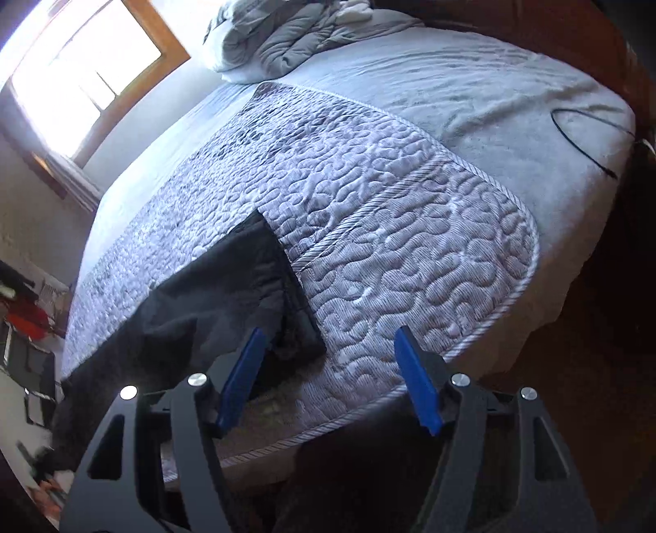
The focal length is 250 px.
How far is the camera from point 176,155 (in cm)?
76.0

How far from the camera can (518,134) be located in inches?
8.95

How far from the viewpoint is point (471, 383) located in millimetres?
70

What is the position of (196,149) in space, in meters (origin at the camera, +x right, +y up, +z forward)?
(-0.432, 0.387, 0.663)

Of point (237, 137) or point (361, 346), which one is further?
point (237, 137)

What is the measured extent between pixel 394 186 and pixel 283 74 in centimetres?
77.0

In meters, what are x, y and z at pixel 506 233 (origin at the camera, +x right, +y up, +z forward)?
(0.163, 0.033, 0.189)

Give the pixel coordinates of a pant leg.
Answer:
[262, 287]

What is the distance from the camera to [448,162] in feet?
0.819

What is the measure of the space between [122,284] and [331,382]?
1.816ft

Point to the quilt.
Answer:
(410, 246)

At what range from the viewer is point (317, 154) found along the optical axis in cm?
33.1

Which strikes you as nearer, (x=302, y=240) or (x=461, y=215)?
(x=461, y=215)

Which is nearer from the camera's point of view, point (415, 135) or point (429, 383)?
point (429, 383)

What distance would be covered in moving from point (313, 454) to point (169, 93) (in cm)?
230.1

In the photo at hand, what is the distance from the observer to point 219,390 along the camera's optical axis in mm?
72

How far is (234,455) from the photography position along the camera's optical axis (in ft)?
0.618

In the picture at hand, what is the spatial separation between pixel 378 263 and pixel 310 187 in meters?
0.143

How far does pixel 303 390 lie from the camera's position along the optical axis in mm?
198
